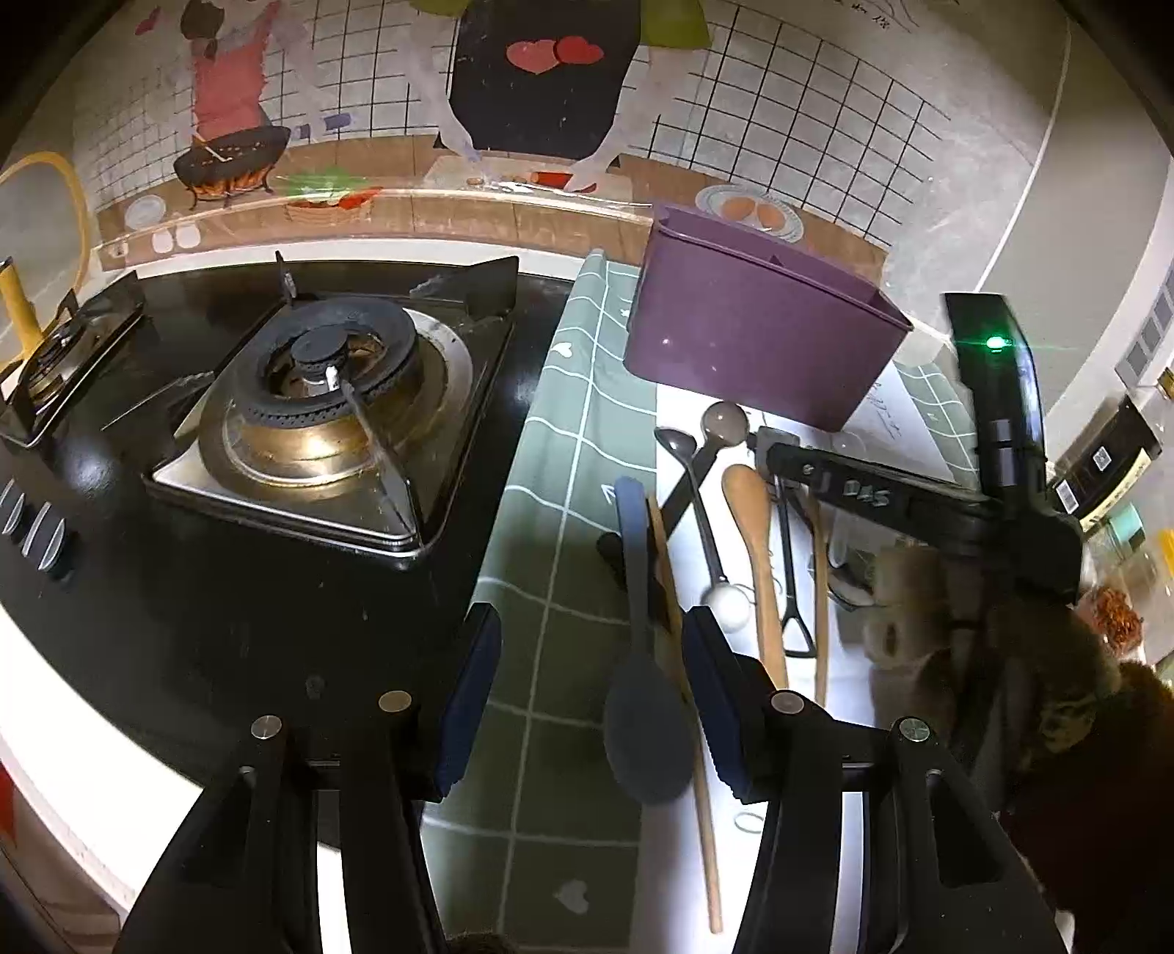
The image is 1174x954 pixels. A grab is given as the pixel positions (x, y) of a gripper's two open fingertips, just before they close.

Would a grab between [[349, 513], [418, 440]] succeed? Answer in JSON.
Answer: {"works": true}

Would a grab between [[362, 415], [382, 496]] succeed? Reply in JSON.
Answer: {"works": false, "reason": "finger_hits_object"}

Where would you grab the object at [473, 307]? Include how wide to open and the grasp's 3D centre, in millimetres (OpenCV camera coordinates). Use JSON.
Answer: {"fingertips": [[318, 419], [397, 411]], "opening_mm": 42, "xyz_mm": [-115, -40, 199]}

